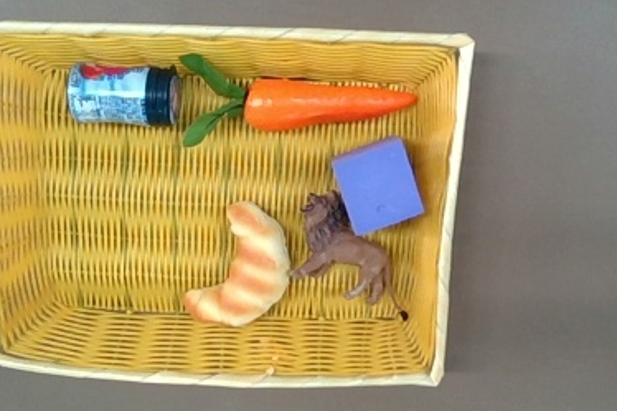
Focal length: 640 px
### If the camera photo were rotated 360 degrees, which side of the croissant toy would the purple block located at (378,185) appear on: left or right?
right

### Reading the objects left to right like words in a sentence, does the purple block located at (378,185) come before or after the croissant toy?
after

